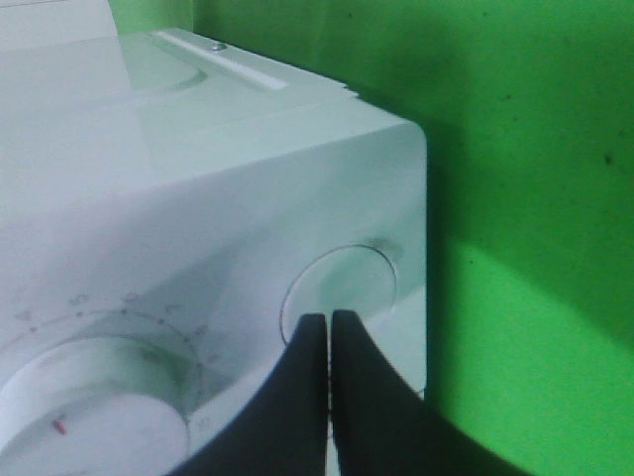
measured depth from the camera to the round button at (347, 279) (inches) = 5
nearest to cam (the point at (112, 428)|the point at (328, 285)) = point at (112, 428)
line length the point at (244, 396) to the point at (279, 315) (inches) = 1
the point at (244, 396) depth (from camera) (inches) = 5
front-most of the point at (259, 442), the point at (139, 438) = point at (259, 442)
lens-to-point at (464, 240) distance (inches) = 5
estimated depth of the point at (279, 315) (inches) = 5
